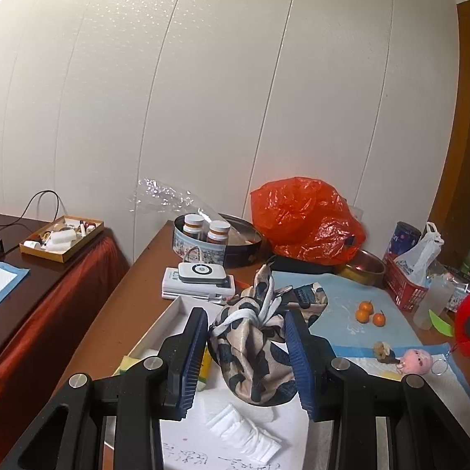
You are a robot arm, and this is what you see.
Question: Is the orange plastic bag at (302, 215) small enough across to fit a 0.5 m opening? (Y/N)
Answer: Y.

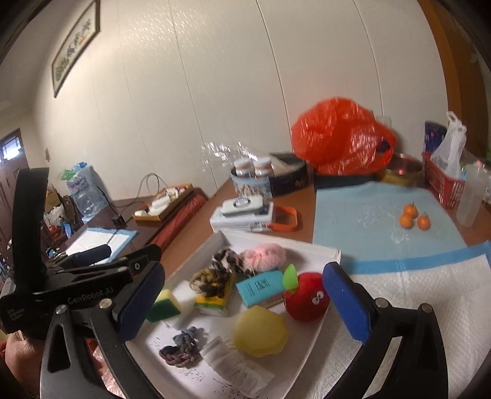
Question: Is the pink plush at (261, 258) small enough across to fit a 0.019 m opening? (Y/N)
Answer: N.

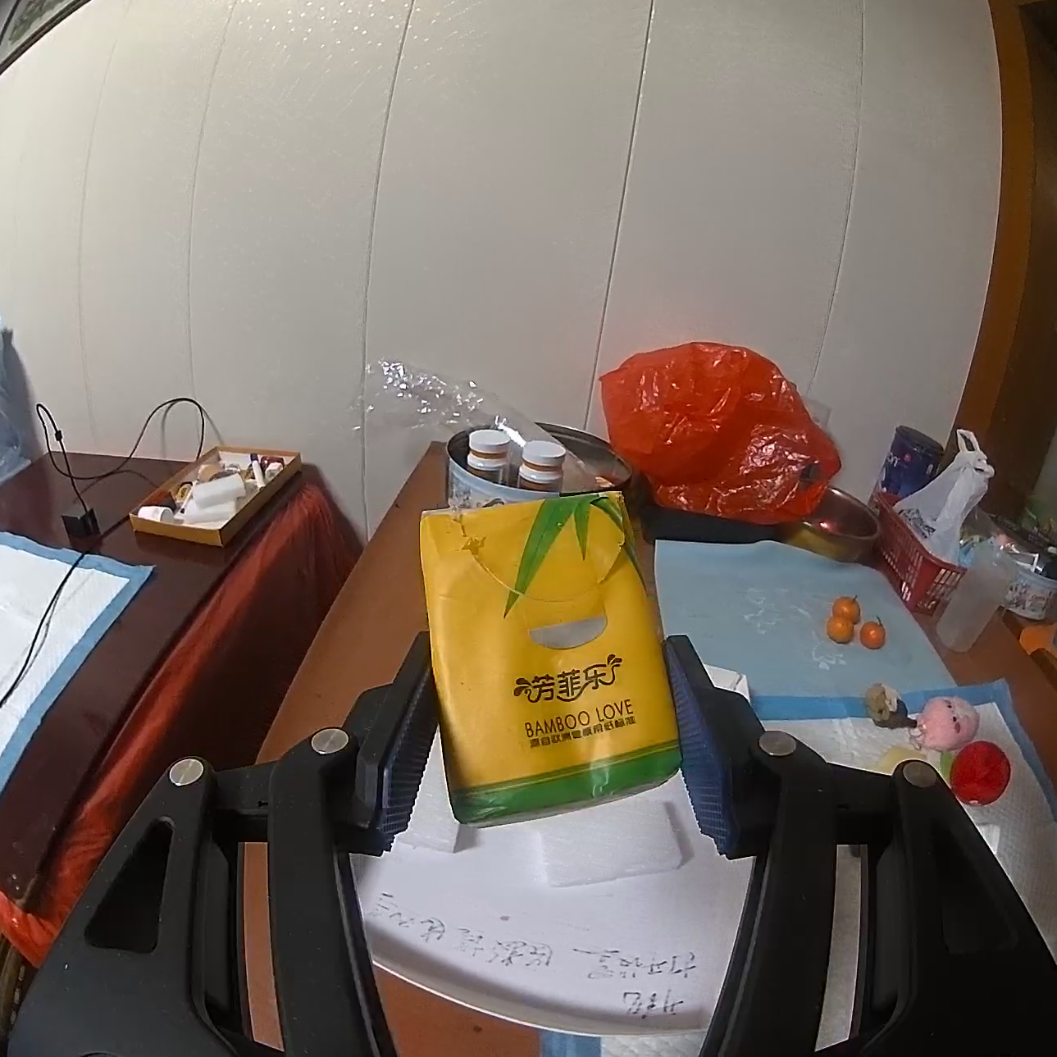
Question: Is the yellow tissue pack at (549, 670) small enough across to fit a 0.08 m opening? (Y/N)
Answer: Y.

